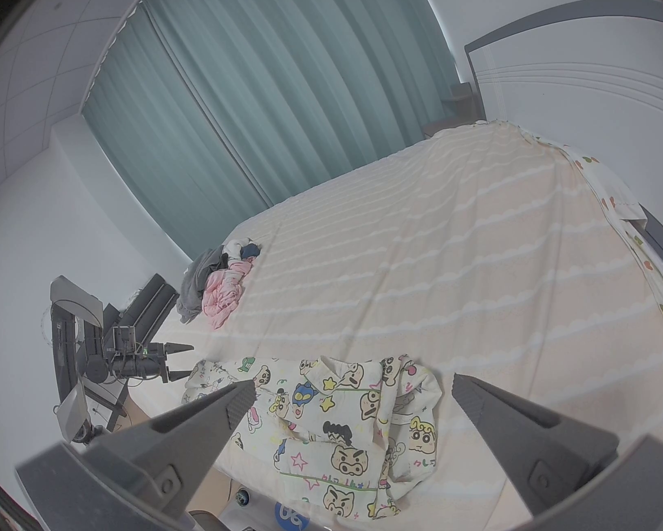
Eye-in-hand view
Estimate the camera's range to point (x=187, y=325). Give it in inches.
32.3 in
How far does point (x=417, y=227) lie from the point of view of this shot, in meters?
0.482 m
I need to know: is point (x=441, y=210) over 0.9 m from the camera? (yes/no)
no
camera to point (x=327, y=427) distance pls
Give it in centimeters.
23.1 cm
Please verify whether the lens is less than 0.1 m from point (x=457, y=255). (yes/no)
no
